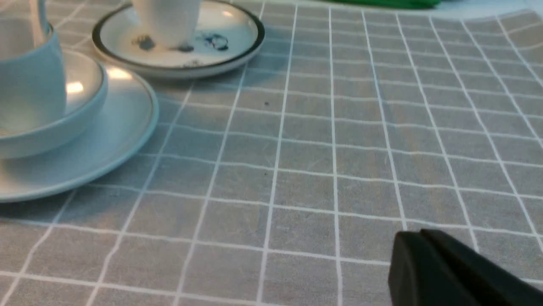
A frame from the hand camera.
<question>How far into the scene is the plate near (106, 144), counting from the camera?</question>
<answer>Close to 29.6 centimetres.</answer>
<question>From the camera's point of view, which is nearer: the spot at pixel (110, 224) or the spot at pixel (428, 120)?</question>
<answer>I'd say the spot at pixel (110, 224).</answer>
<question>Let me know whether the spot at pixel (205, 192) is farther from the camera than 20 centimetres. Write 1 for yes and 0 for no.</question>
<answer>1</answer>
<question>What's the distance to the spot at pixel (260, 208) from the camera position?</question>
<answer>Estimated at 27.7 centimetres.</answer>
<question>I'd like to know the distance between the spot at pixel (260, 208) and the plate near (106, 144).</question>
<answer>Roughly 12.9 centimetres.</answer>
